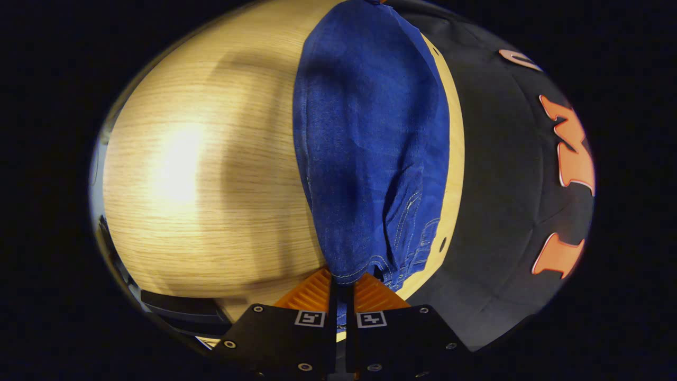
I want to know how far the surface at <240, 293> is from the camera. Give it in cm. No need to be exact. 8 centimeters.
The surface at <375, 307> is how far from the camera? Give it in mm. Roughly 75 millimeters.
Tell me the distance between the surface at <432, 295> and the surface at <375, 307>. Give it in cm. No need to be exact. Estimated: 65 centimeters.
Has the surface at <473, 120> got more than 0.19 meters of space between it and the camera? Yep.
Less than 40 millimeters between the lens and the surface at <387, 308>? Nope.
